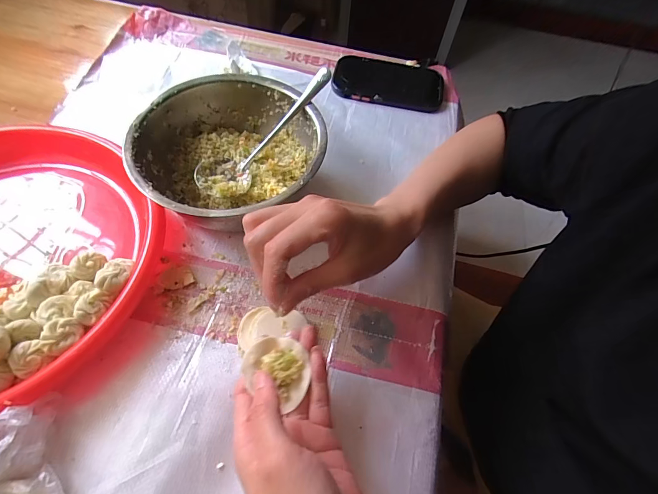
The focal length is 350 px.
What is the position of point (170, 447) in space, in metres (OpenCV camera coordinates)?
(-0.119, 0.150, 0.261)

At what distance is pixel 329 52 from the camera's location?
0.544 m

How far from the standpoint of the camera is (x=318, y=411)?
0.246 metres

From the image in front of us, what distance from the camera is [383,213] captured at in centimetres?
27.9

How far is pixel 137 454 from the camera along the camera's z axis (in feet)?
0.842

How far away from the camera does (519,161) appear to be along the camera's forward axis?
1.159 ft

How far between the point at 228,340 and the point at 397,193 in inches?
7.90

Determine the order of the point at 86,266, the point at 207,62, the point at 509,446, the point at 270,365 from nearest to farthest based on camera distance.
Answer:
the point at 270,365, the point at 86,266, the point at 509,446, the point at 207,62

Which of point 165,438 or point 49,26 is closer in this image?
point 165,438

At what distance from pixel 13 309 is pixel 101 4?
1.789 feet

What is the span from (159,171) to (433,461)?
367mm

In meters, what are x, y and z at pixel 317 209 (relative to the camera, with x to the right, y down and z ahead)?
(-0.008, -0.025, 0.234)

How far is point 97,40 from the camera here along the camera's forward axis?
0.525 metres

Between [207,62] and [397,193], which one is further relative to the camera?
[207,62]

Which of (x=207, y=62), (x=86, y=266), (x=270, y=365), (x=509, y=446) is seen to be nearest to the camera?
(x=270, y=365)

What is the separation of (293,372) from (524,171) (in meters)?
0.296

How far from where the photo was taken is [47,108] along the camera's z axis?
446 millimetres

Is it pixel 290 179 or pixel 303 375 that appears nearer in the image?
pixel 303 375

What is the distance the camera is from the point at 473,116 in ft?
7.899

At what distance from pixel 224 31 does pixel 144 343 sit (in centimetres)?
49.5

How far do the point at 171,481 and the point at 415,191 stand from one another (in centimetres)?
29.8

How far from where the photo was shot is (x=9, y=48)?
503 mm

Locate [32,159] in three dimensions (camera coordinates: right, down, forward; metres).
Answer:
(-0.324, -0.095, 0.380)
